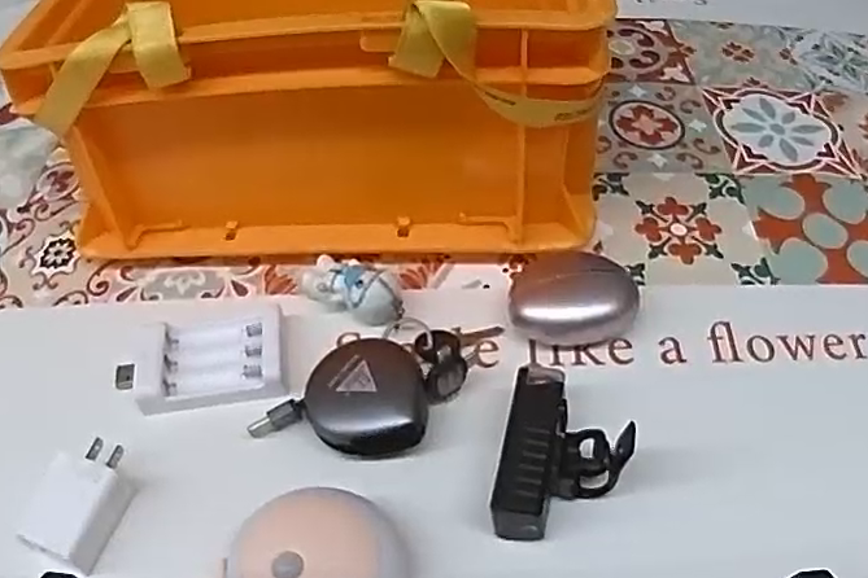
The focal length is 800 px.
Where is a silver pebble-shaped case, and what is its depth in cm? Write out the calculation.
Location: (574, 298)
Edges: (509, 304), (640, 294)
Span in the image = √((640 − 509)² + (304 − 294)²) = 131 px
Actual span ≈ 6.3 cm
Depth = focal length × actual span / span in the image = 800 × 6.3 / 131 = 38.5 cm
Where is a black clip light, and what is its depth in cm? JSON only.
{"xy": [535, 451], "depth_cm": 31.9}
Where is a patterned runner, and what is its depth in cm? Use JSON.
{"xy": [814, 185], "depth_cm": 45.1}
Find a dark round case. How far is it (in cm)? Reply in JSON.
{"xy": [369, 402], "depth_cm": 33.8}
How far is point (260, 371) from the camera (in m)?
0.376
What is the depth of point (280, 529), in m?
0.300
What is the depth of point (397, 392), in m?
0.338
